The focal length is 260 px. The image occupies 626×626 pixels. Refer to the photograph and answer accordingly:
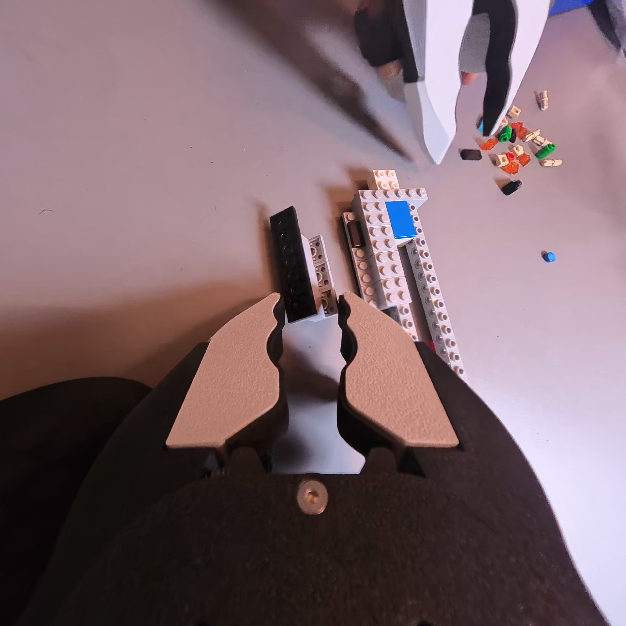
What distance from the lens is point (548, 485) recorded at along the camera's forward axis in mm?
165

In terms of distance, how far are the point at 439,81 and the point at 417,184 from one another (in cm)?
5.9

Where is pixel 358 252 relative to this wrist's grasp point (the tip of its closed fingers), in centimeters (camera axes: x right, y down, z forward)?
(2.7, -2.8, 1.4)

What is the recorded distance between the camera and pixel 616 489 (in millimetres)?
176

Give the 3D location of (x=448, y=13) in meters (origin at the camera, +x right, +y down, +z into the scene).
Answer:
(0.064, -0.142, 0.124)

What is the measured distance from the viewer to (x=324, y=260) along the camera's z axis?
5.78 inches

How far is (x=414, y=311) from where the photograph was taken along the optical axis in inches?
6.63

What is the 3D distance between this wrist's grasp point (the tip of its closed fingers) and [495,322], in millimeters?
133

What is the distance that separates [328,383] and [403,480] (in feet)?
0.313

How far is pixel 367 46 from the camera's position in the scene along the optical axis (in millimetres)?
157

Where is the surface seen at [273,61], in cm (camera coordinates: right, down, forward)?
(-2.8, -17.5, 18.3)

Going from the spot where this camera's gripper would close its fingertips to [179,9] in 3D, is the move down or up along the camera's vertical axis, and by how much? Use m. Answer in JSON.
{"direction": "up", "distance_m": 0.192}

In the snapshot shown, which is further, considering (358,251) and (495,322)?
(495,322)

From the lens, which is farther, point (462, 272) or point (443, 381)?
point (462, 272)

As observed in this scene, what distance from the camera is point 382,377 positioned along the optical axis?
0.080m

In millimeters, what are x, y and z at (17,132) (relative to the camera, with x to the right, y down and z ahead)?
(-153, -93, 136)

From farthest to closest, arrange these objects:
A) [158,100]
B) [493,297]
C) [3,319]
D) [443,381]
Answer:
[493,297]
[158,100]
[3,319]
[443,381]

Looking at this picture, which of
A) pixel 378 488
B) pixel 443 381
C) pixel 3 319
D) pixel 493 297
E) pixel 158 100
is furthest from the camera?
pixel 493 297

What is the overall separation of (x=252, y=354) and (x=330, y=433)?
8.0 centimetres

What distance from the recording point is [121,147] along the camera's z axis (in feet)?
0.481

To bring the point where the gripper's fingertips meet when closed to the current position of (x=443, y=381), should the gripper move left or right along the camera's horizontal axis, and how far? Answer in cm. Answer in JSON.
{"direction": "right", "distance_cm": 3.9}

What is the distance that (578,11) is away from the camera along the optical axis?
11.47 inches

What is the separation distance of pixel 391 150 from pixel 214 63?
0.131 metres

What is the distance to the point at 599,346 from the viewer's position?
0.654ft

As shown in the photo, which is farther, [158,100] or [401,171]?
[401,171]

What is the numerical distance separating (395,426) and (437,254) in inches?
5.88

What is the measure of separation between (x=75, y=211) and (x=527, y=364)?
287mm
